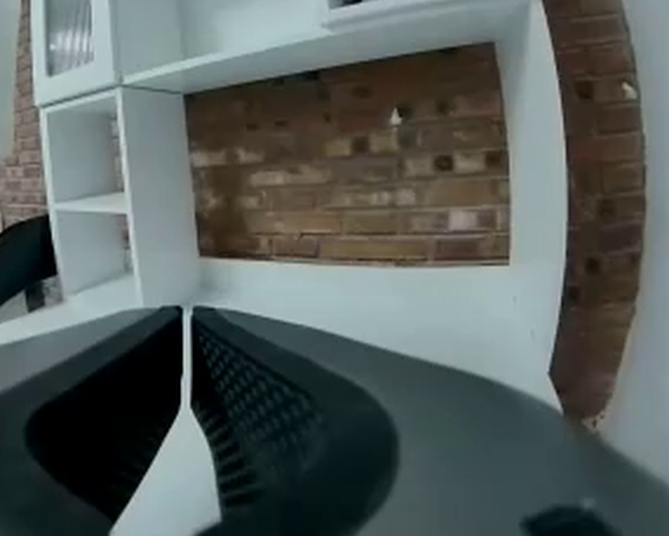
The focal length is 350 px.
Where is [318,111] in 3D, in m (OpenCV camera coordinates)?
(-0.021, -0.340, 0.756)

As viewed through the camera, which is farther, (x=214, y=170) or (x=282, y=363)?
(x=214, y=170)

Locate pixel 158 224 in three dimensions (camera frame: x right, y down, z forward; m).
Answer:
(-0.361, -0.076, 0.687)

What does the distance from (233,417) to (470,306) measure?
28.78 inches

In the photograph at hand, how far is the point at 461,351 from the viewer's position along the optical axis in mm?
636

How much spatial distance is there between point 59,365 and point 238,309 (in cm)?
73.5

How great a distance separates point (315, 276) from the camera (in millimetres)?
814

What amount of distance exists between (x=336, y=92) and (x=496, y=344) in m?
0.57

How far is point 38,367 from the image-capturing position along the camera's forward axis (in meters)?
0.06

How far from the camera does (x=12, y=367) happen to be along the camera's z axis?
5.8 cm

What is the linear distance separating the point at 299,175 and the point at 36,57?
70.2 cm

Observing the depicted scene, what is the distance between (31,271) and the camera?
68.2 cm

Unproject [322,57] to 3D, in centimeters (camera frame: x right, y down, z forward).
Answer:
(0.0, -35.9, 56.4)

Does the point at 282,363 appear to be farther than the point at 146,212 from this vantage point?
No

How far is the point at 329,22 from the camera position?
414 mm

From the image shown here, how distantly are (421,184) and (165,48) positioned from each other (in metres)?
0.65

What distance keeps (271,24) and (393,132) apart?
35.4 cm

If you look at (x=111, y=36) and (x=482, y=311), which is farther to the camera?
(x=482, y=311)

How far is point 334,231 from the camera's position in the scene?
0.85 m

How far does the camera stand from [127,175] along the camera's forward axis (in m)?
0.57

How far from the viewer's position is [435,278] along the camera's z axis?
30.24 inches

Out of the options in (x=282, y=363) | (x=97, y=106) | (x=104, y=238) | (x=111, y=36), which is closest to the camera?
(x=282, y=363)

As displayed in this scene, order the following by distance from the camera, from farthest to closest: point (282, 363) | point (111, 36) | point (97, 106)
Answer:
point (97, 106), point (111, 36), point (282, 363)
